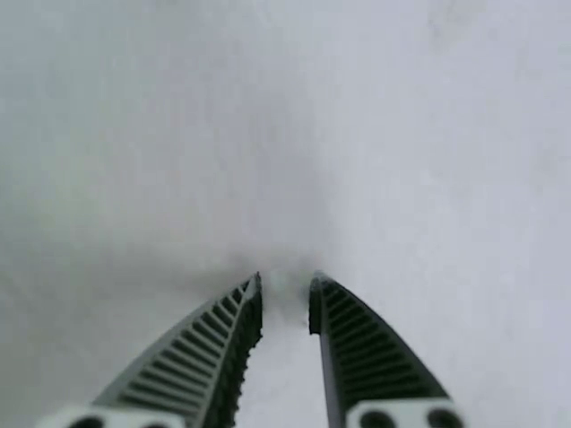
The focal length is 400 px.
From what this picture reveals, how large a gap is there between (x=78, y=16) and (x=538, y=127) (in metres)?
0.147

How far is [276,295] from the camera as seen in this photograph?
0.128 meters

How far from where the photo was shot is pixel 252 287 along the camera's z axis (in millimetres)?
115

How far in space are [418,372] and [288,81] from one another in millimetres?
89

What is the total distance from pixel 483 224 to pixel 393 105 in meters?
0.050

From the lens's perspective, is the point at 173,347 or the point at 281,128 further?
the point at 281,128

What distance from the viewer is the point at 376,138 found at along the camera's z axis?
129 mm

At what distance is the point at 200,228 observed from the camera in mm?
124

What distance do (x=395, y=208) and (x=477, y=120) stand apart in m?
0.039

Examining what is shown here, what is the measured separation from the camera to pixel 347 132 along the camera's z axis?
5.04 inches

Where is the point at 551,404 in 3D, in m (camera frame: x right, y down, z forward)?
(0.093, 0.066, 0.141)

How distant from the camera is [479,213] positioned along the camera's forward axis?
134mm

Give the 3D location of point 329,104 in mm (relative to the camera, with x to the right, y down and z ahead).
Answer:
(14, -34, 127)

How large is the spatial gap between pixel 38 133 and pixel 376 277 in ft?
0.364

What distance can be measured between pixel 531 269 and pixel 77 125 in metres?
0.151

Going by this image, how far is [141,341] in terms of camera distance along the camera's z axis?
4.88 inches

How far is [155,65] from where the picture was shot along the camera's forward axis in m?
0.119

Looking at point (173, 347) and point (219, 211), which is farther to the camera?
point (219, 211)

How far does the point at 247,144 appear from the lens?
0.409ft

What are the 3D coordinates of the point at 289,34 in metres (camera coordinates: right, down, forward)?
(0.001, -0.054, 0.123)
